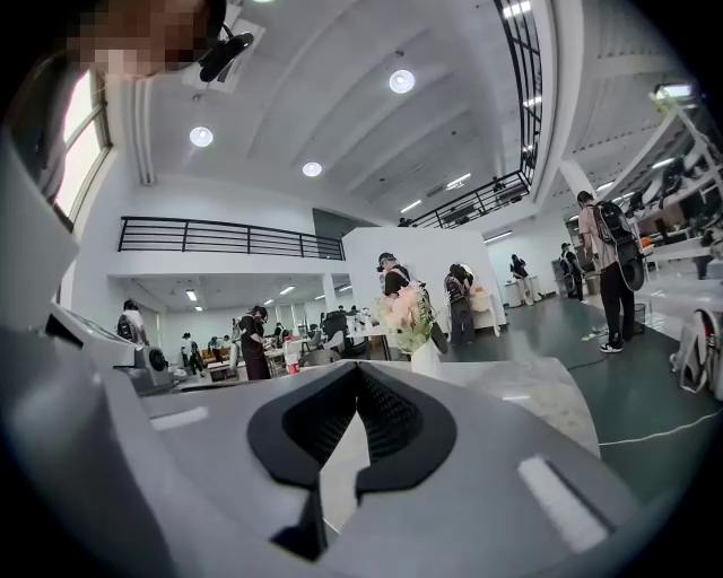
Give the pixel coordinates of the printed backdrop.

I can't tell, because I don't see any printed backdrop.

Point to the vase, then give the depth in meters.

[425, 359], 0.3 m

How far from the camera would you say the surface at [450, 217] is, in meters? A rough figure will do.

The photo places the surface at [450, 217] at a depth of 4.9 m.

